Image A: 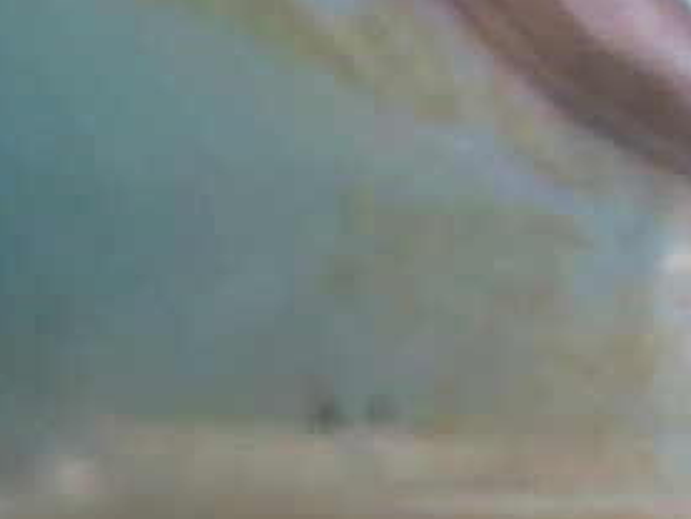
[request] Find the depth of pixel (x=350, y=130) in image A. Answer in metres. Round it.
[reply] 0.06
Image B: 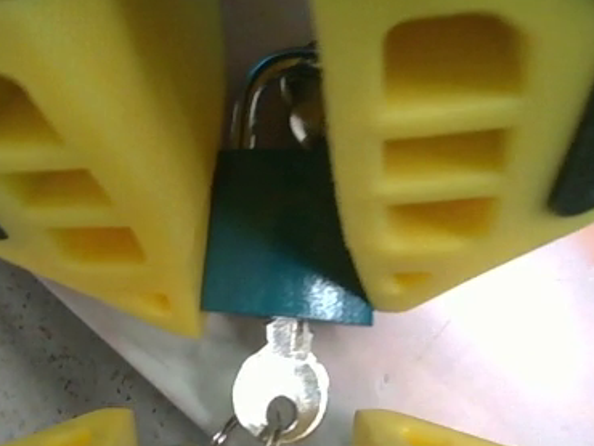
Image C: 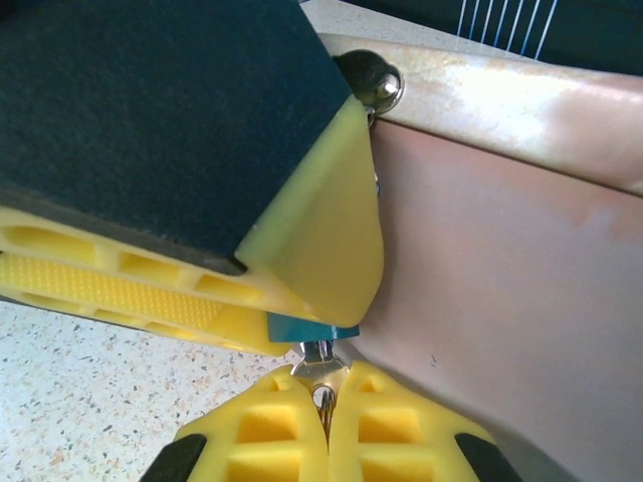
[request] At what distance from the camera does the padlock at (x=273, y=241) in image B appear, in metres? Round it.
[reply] 0.09
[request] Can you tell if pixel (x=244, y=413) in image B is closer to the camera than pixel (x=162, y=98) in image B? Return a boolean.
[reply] false
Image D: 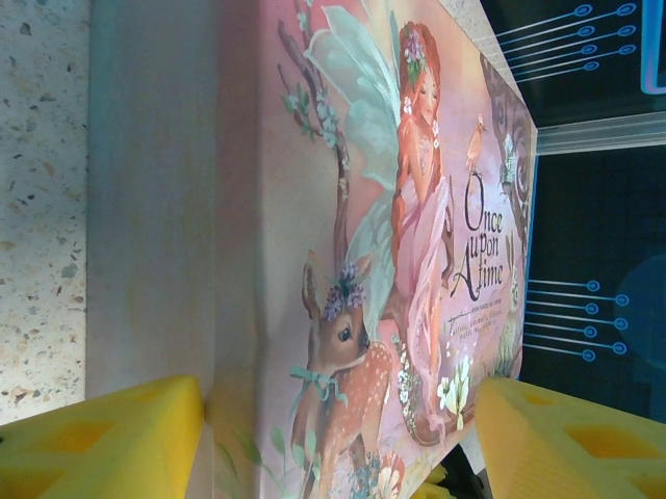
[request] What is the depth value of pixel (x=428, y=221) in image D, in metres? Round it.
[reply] 0.14
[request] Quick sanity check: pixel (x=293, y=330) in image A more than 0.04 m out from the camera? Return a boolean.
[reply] true
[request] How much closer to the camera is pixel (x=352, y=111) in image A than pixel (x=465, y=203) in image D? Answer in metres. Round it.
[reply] 0.11
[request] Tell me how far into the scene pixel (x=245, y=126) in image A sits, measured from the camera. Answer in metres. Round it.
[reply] 0.06
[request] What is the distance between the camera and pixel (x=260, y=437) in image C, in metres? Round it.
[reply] 0.07
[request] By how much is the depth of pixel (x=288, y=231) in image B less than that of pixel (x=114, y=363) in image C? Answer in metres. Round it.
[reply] 0.14
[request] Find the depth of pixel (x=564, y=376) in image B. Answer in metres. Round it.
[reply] 0.11
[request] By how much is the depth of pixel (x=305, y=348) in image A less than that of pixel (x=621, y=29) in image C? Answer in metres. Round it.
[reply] 0.33
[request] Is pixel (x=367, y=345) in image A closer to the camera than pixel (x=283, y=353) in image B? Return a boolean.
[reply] true
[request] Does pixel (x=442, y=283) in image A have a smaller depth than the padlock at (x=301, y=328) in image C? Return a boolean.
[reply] true
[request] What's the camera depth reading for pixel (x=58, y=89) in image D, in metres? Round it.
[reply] 0.13
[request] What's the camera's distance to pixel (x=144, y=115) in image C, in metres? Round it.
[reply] 0.05
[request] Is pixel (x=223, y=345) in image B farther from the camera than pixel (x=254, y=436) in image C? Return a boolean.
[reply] true
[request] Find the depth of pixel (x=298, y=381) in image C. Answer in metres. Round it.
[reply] 0.08
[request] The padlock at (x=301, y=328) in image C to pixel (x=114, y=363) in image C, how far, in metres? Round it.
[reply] 0.19
